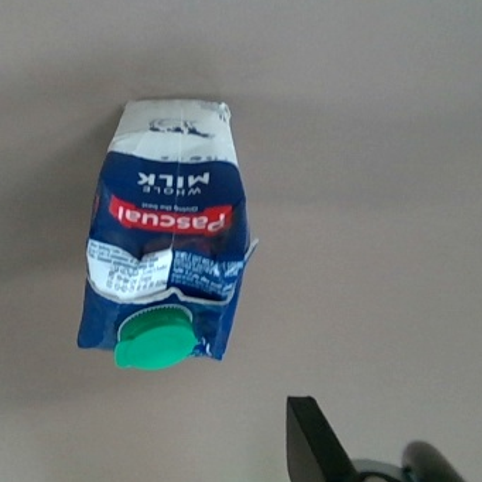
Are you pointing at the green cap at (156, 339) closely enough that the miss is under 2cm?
yes
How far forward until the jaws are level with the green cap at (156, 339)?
2.5in
